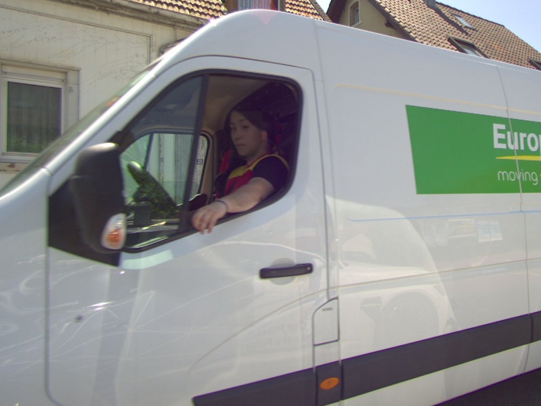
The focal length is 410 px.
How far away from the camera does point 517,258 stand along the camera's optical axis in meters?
2.53

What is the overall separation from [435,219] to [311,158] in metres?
0.82

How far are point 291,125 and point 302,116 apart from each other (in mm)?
95

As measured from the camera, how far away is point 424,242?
223 cm

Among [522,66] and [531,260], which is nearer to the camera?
[531,260]

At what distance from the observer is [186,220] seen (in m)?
1.72

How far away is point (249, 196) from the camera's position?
1.50 m

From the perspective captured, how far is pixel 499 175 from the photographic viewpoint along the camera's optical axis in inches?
99.8

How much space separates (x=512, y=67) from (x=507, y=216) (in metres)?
1.12

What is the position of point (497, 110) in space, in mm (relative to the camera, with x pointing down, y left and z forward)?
(-602, -1535, 2617)

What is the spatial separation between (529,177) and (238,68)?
209 centimetres

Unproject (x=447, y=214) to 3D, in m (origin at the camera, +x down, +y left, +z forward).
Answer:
(0.07, -1.04, 2.31)

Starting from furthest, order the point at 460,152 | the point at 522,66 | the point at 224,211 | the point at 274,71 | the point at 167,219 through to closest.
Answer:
the point at 522,66, the point at 460,152, the point at 274,71, the point at 167,219, the point at 224,211

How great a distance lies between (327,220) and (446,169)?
2.88 ft

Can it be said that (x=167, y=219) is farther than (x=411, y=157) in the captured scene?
No

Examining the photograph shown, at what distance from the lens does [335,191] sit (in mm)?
2154

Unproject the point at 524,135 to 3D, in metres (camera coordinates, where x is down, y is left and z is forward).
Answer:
(-0.46, -1.79, 2.70)

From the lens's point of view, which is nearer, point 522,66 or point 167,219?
point 167,219

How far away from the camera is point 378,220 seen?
2.10 meters

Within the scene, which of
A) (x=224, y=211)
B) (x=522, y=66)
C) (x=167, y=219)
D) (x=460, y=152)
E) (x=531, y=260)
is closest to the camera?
(x=224, y=211)

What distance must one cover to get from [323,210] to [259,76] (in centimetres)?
72

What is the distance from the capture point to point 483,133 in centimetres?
253

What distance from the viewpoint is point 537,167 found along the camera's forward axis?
2.70 meters
